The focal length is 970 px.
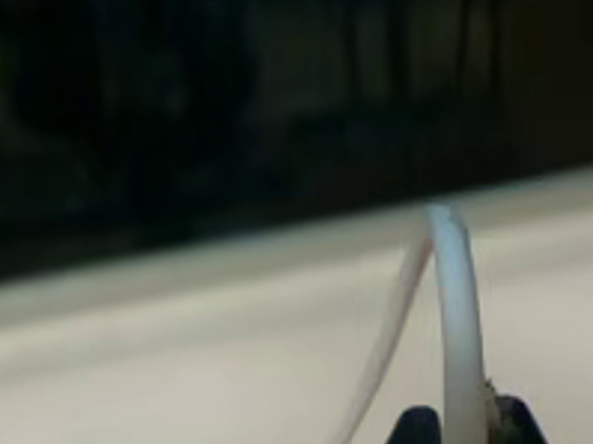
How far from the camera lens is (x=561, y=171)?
57.0 cm

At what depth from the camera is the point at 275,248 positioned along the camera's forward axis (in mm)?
560

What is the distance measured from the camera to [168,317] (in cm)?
53.6

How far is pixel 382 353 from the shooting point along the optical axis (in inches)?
21.49

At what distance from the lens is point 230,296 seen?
540mm

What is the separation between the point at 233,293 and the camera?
541mm

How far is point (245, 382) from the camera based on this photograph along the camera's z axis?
0.55m

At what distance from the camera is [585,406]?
59.4cm

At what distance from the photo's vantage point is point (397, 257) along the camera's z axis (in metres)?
0.55
